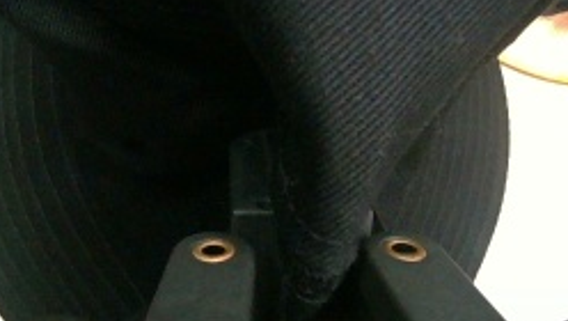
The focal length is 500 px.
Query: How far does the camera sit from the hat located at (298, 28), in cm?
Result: 6.2 centimeters.
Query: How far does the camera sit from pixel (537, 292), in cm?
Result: 41.6 centimeters.
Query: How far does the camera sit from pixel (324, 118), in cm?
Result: 6.5 centimeters.
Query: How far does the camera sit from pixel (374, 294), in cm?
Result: 7.5 centimeters.
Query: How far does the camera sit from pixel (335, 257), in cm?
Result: 7.7 centimeters.
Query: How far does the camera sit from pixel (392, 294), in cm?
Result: 7.0 centimeters.
